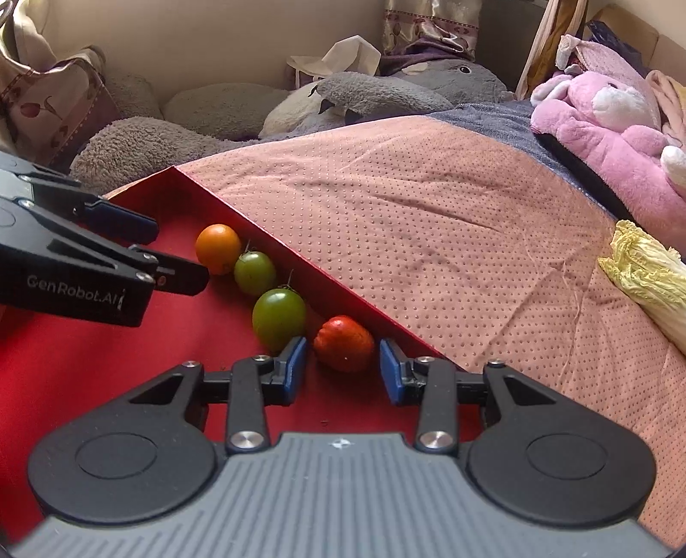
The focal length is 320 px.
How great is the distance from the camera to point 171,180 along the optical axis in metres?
0.225

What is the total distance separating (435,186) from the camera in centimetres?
28.9

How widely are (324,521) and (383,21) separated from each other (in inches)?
60.27

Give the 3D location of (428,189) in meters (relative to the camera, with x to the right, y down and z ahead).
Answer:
(0.079, -0.073, 0.283)

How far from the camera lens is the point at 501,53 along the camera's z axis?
1010mm

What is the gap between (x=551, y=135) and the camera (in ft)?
1.267

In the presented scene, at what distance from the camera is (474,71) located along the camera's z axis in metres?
0.958

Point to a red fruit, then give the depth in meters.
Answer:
(343, 344), 0.138 meters

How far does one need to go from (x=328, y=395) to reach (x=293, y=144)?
25.1cm

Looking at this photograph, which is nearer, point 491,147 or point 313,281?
point 313,281

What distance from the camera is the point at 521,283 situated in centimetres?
22.9

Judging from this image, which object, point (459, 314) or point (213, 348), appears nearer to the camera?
point (213, 348)

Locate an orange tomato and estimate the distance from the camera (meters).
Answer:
(218, 248), 0.184 meters

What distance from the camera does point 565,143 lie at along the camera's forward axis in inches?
14.07

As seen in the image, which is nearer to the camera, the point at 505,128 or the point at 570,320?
the point at 570,320

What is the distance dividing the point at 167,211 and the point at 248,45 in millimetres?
1011

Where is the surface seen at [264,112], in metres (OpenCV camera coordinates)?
(-0.231, -0.462, 0.850)

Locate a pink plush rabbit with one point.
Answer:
[609, 125]

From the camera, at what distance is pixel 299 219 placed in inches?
9.49

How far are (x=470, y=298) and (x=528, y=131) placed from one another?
0.434 meters

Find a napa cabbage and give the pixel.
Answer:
(648,275)
